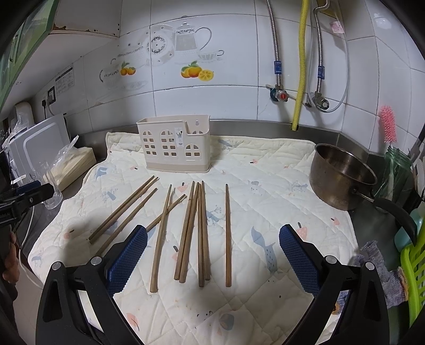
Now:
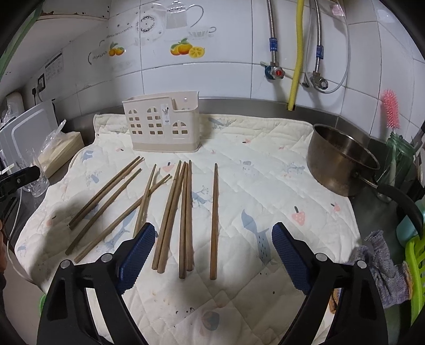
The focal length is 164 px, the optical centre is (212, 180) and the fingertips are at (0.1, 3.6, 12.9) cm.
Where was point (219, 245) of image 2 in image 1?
[232, 258]
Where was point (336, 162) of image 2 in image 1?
[336, 180]
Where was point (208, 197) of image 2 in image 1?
[221, 215]
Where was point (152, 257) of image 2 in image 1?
[173, 269]
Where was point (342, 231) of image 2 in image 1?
[341, 242]
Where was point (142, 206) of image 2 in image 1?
[162, 224]
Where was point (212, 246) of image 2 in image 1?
[227, 259]
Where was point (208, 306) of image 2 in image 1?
[224, 310]
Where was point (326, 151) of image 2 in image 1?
[327, 171]
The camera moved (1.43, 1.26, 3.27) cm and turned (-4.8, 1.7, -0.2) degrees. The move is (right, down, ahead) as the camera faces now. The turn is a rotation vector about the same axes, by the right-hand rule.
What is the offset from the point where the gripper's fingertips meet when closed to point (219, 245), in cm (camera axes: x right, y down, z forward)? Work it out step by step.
In image 1: (232, 258)
Lens distortion: small
Without the rotation = (232, 258) rotated by (4.8, -1.7, 0.2) degrees = (226, 242)
Disparity in x = 226 - 219 = 7 px, too small to triangulate
Estimated depth: about 19.9 cm
Right of the camera: about 0.9 cm
Down from the camera: about 8.4 cm
From the fingertips = (right, down, depth) - fingertips = (0.9, 8.4, 19.9) - (0.1, 3.6, 12.9) = (0.8, 4.8, 7.0) cm
Between the fingers? no
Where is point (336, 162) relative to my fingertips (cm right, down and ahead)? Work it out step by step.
In image 1: (336, 180)
Lens distortion: too large to triangulate
Estimated depth: about 23.7 cm
Right of the camera: about 23.0 cm
Down from the camera: about -3.3 cm
From the fingertips = (right, down, depth) - fingertips = (23.0, -3.3, 23.7) - (0.1, 3.6, 12.9) = (22.9, -6.9, 10.8) cm
Between the fingers? no
